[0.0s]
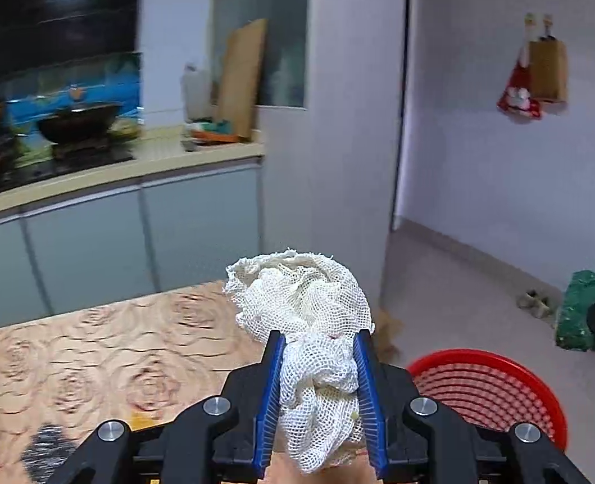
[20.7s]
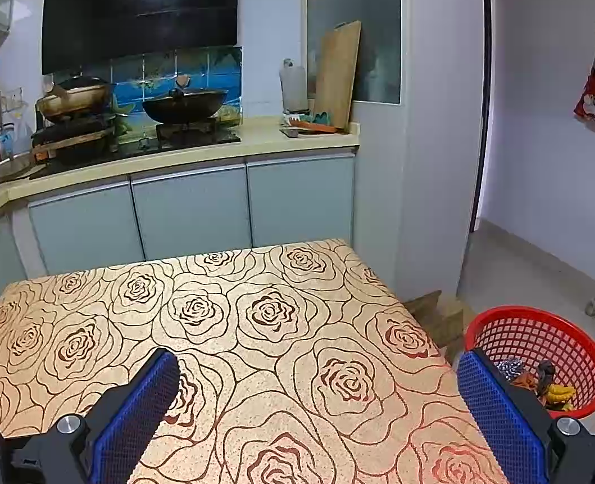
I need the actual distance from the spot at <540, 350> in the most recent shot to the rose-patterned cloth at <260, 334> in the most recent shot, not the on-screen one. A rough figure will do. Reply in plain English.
Measured in 3D, the distance from the spot at <540, 350> in the most recent shot to the rose-patterned cloth at <260, 334> in the most recent shot is 40 cm.

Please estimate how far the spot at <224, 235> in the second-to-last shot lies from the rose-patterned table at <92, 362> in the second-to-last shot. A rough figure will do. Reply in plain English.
Measured point to point, the spot at <224, 235> in the second-to-last shot and the rose-patterned table at <92, 362> in the second-to-last shot are 78 cm apart.

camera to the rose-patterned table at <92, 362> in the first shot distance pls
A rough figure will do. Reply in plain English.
Seen from the camera, the rose-patterned table at <92, 362> in the first shot lies at a depth of 34 cm.

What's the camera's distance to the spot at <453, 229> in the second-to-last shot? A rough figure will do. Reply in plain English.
The spot at <453, 229> in the second-to-last shot appears at a camera distance of 214 cm.

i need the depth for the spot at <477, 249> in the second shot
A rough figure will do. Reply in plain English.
From the lens, the spot at <477, 249> in the second shot is about 206 cm away.

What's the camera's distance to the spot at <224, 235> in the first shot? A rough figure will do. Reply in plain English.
Looking through the camera, the spot at <224, 235> in the first shot is about 110 cm away.

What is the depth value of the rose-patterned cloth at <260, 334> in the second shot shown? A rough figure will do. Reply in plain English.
The z-distance from the camera to the rose-patterned cloth at <260, 334> in the second shot shown is 39 cm.

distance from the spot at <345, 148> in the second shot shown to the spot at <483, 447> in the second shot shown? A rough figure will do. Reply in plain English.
The actual distance between the spot at <345, 148> in the second shot shown and the spot at <483, 447> in the second shot shown is close to 104 cm.

